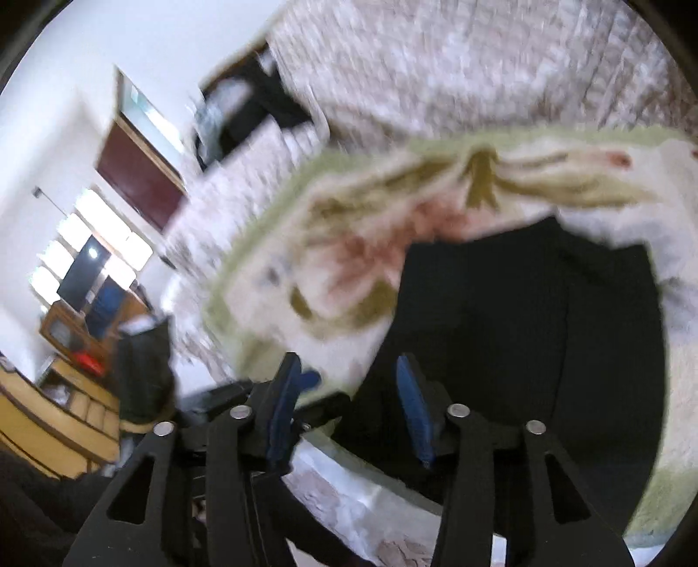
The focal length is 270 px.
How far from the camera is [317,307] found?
1.000ft

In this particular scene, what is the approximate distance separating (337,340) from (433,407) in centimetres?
16.0

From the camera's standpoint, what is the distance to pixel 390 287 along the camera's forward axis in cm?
26.5

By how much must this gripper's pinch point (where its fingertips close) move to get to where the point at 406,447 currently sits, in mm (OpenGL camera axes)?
(37, -64, -20)

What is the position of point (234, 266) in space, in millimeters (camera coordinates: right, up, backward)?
(-199, 45, -441)

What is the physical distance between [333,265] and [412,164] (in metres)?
0.207

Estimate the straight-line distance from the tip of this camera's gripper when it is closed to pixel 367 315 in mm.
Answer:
122

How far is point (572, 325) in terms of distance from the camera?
0.128 m

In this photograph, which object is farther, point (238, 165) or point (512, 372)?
point (238, 165)

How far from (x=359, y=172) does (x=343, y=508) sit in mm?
462

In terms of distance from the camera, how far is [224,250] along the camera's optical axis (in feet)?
1.469

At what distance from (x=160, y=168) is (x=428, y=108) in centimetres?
265.8

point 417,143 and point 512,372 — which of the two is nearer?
point 512,372

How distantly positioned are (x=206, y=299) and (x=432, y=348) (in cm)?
38.4

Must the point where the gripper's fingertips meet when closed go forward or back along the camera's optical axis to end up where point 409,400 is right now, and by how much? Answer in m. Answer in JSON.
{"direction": "back", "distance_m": 0.036}

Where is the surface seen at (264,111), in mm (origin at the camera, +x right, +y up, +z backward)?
(-196, 426, -505)

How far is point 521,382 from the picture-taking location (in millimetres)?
126

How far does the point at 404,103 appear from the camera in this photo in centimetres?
40.0

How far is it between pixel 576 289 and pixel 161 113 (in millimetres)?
2276

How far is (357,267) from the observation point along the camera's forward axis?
1.034 ft

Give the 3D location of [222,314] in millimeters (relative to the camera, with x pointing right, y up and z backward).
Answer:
(-190, -34, -375)

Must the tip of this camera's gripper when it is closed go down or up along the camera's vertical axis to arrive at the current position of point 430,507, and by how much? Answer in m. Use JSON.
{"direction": "down", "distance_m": 0.095}

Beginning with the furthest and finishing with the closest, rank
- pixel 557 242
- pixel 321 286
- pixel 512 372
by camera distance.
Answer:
pixel 321 286 → pixel 557 242 → pixel 512 372

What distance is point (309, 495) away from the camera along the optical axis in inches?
6.93

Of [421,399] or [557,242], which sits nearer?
[421,399]

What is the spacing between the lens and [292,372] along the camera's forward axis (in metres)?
0.102

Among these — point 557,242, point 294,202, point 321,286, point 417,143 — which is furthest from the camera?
point 294,202
